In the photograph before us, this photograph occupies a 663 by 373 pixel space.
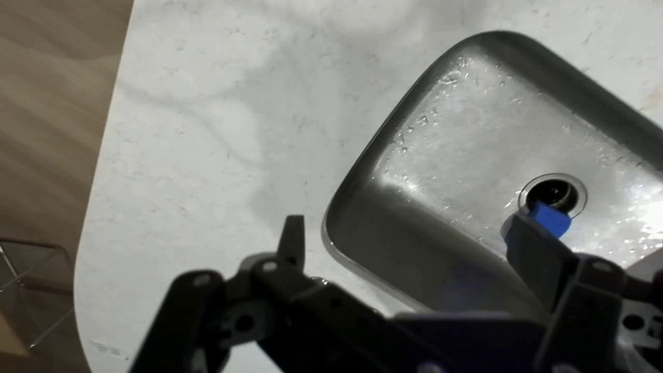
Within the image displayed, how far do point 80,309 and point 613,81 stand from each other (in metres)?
1.045

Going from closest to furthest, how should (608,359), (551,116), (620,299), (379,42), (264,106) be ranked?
1. (608,359)
2. (620,299)
3. (379,42)
4. (264,106)
5. (551,116)

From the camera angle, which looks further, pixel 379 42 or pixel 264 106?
pixel 264 106

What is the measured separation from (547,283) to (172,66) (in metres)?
0.528

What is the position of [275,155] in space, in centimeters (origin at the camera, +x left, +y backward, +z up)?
(8.5, -54.9, 4.6)

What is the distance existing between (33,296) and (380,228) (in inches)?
123.11

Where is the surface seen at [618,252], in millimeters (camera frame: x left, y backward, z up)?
(-561, -753, -128)

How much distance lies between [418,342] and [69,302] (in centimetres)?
332.3

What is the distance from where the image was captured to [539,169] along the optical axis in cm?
71.7

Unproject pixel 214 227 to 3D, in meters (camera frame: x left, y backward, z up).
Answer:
(0.201, -0.637, -0.067)

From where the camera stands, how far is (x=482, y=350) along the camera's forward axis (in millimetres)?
85

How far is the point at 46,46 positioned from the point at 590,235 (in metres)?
2.272

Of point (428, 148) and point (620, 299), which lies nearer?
point (620, 299)

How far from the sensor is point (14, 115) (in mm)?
2046

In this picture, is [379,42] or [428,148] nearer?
[379,42]

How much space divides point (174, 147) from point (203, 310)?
541 mm

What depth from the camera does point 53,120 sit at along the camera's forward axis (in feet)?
6.573

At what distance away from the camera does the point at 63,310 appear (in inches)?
108.78

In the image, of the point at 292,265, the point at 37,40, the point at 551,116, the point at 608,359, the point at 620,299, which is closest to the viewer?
the point at 608,359

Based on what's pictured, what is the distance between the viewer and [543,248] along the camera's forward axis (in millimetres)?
136

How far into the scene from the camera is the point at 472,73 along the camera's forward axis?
0.659 meters

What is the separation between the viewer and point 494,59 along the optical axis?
638mm

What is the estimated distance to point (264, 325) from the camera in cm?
11.7
